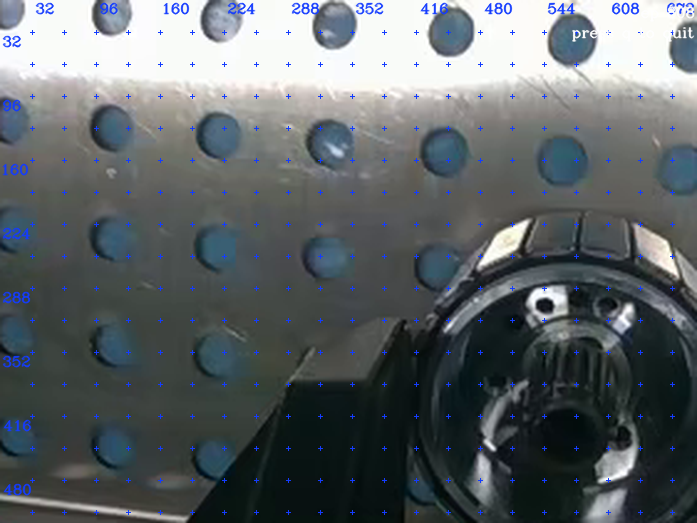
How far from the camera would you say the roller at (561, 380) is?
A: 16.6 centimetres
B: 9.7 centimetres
B
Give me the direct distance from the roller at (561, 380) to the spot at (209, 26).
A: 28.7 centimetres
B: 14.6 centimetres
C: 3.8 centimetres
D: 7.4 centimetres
D
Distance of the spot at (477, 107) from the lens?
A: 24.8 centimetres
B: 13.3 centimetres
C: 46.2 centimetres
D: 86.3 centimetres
B
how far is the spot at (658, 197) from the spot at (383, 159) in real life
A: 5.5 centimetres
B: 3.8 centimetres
B
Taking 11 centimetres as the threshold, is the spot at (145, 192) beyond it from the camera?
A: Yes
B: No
A
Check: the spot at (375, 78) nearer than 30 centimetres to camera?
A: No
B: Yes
B
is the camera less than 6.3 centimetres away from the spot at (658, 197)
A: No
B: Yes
A
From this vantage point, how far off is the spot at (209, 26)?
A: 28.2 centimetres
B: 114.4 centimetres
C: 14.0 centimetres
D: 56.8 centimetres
C
